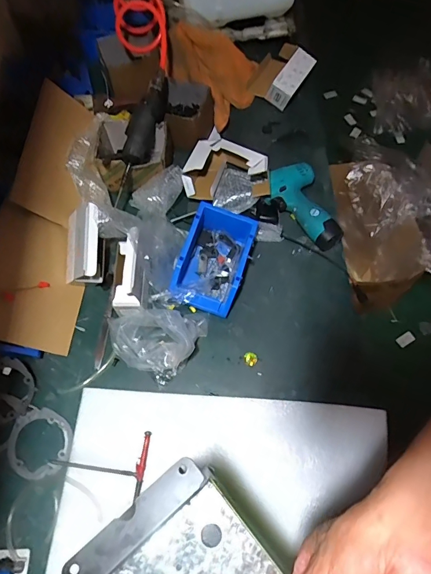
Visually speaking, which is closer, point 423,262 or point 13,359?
point 13,359

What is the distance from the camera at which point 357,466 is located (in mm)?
581

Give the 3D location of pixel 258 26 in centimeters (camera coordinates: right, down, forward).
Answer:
(10.1, -60.9, 92.2)

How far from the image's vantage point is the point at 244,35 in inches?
36.67

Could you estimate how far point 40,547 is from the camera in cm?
58.9

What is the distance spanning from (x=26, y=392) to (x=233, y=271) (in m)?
0.42

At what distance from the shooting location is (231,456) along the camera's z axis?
61.4cm

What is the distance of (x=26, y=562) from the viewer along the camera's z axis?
1.917 ft

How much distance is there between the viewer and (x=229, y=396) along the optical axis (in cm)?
66.1

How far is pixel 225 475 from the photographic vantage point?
0.60m

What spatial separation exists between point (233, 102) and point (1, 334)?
699 mm

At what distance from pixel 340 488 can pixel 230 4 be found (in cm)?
99.3

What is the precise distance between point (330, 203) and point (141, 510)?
0.69 metres

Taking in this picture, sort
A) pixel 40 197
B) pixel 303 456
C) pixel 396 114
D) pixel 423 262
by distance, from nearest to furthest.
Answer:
pixel 303 456
pixel 40 197
pixel 423 262
pixel 396 114

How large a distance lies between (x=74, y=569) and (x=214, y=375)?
1.272 ft

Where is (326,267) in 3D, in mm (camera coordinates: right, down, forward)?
(217, -38, 771)

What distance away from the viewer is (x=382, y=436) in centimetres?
59.9

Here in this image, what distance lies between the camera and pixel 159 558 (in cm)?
36.0

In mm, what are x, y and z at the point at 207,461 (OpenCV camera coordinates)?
(-12, 273, 617)

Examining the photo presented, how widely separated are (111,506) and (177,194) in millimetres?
555

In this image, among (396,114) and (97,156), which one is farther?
(396,114)

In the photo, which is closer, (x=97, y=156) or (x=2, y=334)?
(x=2, y=334)

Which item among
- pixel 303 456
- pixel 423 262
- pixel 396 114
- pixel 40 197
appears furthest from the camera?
pixel 396 114
